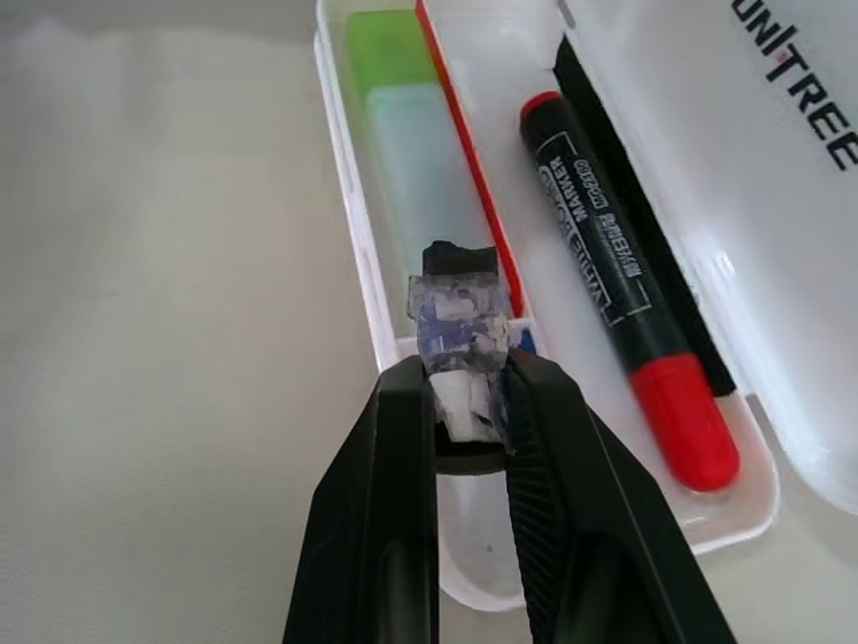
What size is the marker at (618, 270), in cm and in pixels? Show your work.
Physical size ≈ 13.5 cm
Edges: (539, 95), (717, 488)
Size in the image = √((717 − 539)² + (488 − 95)²) = 431 px
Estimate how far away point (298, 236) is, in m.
0.17
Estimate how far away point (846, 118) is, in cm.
11.4
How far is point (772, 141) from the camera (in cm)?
13.2
